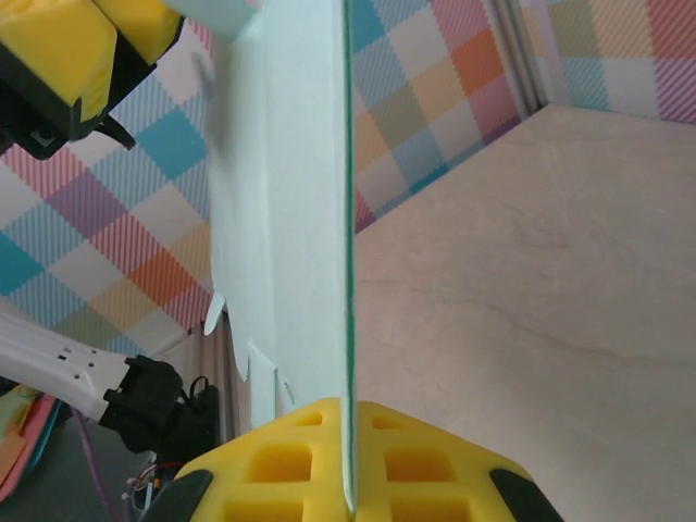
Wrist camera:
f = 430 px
**Check whether the distance from the camera to the surface at (371, 415) exceeds 0.049 m.
A: Yes
B: No**
A

**Could you estimate how far the surface at (470, 137) is from the camera?
A: 2.396 m
B: 1.408 m
C: 4.080 m
D: 0.827 m**
D

**Which one is more distant from the lens: the surface at (564, 276) or the surface at (181, 126)?
A: the surface at (181, 126)
B: the surface at (564, 276)**
A

**Depth of the surface at (509, 99) from the viewer?
A: 0.814 m
B: 0.374 m**
A

